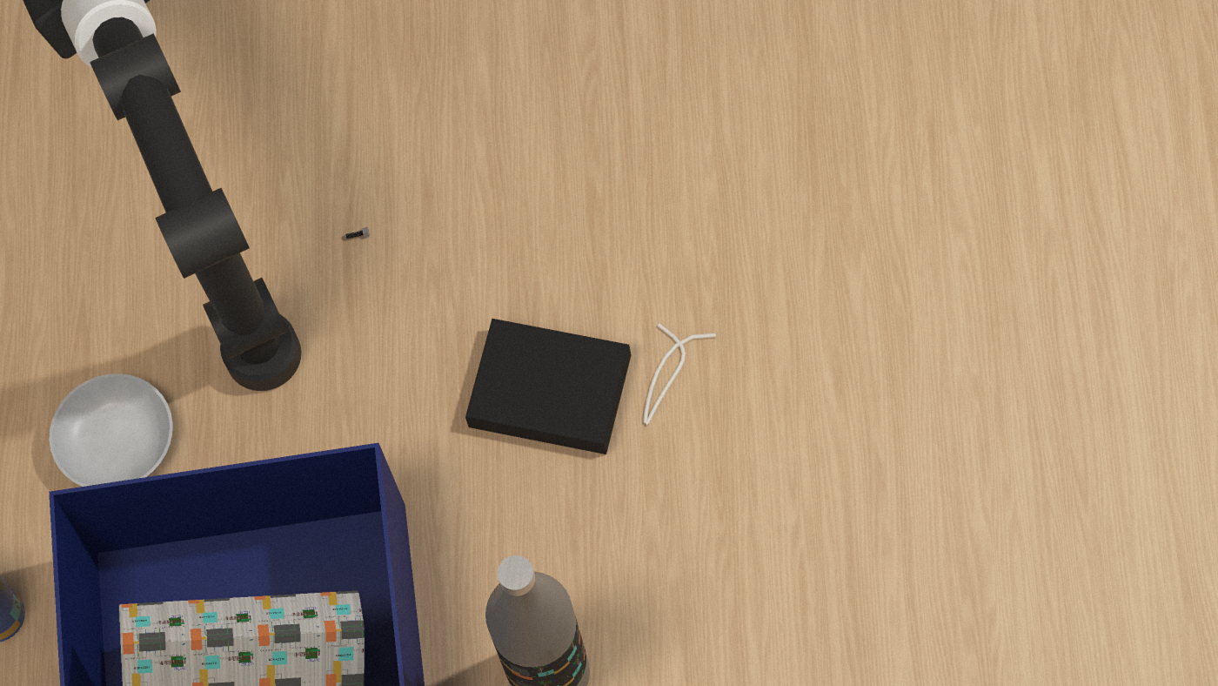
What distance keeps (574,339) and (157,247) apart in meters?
0.44

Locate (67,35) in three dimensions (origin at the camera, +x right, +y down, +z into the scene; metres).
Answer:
(-0.498, -0.283, 2.659)

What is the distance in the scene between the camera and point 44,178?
291.1cm

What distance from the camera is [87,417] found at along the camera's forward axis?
2.80 m

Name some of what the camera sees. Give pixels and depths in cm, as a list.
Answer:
- bowl (110,430): 279.7 cm

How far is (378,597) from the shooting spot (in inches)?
106.83

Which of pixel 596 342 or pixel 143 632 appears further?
pixel 596 342

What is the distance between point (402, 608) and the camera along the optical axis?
2584mm

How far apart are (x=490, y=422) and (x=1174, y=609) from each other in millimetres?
660

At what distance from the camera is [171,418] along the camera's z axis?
2774 mm

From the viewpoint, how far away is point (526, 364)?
2.76 m

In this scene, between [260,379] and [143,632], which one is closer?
[143,632]

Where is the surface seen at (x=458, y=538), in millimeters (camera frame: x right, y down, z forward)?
(-142, 184, 2733)

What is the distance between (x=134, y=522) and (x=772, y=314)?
0.64 meters

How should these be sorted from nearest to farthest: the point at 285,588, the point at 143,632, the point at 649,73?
the point at 143,632
the point at 285,588
the point at 649,73

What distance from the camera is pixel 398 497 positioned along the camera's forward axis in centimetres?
269.2

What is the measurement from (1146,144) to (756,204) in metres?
0.39

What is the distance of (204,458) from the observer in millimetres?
2783
